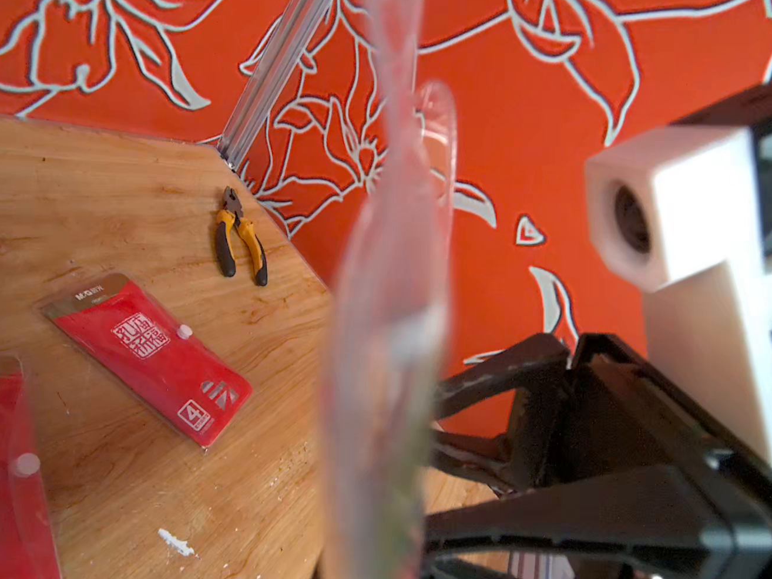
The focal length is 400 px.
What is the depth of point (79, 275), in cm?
34.6
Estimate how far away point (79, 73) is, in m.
0.43
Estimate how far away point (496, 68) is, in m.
0.51
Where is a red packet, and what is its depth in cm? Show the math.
Position in the image: (117, 323)
Opposite edges: (77, 288), (231, 419)
Span in pixels = sqrt((231 - 77)^2 + (419 - 288)^2) = 202 px
Actual span ≈ 16.5 cm
Depth = focal length * actual span / span in pixels = 400 * 16.5 / 202 = 32.7 cm
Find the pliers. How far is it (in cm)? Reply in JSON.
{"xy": [231, 215], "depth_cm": 51.6}
